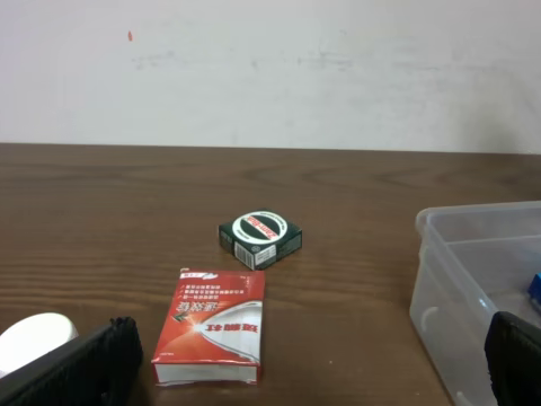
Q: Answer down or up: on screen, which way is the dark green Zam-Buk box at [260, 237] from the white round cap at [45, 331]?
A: up
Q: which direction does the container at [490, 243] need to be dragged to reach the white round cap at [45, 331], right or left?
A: left
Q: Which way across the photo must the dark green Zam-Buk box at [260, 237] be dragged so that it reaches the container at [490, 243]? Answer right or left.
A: right
